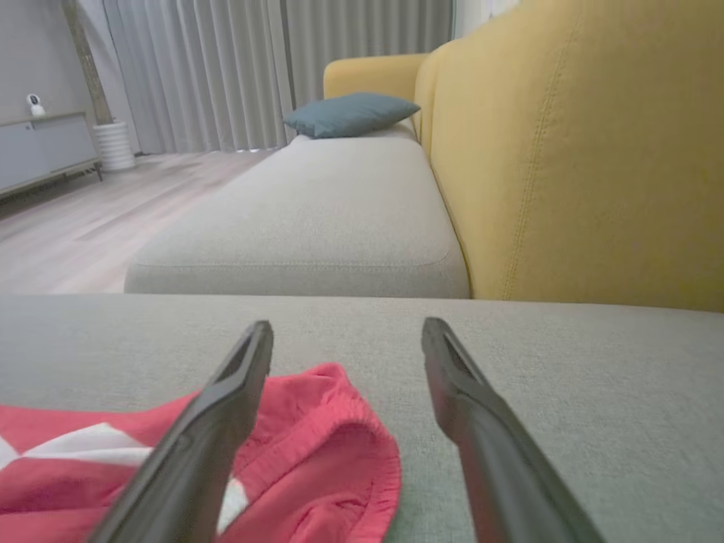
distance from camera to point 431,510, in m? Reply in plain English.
Relative to the camera, point 431,510 sits at a depth of 0.174m.
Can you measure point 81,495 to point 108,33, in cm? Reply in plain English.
The Euclidean distance from point 81,495 to point 108,33 measures 450.4cm.
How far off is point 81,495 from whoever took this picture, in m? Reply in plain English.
The z-distance from the camera to point 81,495 is 0.131m.
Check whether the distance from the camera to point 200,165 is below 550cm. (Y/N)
Y
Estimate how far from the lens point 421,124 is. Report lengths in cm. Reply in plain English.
The camera sees point 421,124 at a depth of 165.5cm.
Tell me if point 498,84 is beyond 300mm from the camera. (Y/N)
Y
